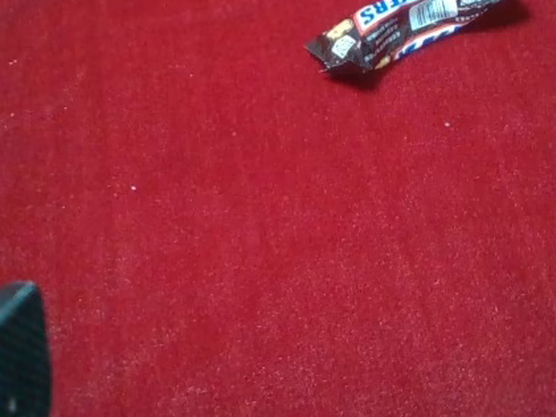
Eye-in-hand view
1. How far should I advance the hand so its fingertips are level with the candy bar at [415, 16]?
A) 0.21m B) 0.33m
B
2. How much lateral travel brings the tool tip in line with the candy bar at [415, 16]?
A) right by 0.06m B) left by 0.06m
A
